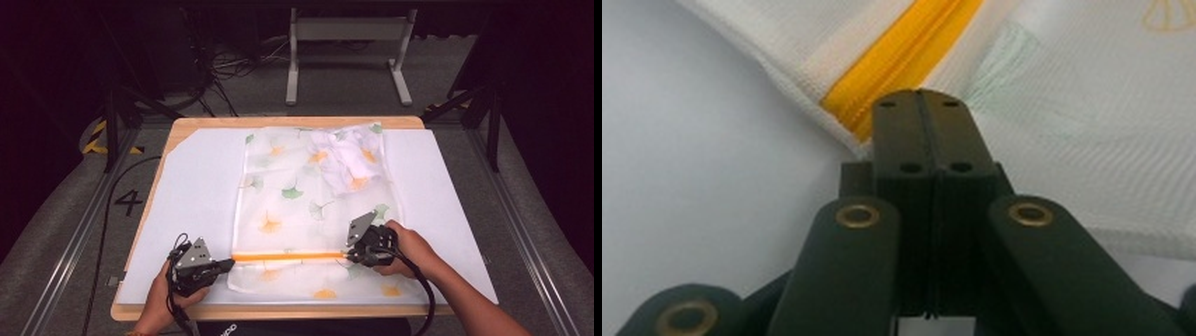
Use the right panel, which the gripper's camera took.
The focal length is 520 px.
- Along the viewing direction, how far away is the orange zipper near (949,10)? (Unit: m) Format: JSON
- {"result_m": 0.119}
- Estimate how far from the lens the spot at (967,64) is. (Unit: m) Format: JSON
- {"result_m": 0.113}
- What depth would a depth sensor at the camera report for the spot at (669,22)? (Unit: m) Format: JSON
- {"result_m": 0.128}
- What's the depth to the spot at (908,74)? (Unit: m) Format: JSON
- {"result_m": 0.108}
